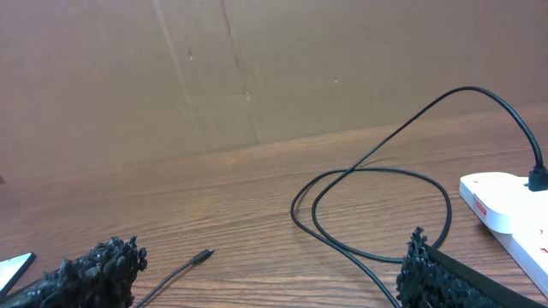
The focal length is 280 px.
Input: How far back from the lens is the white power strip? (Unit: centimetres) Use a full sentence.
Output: The white power strip appears at a camera distance of 25.5 cm.
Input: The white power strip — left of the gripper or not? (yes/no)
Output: No.
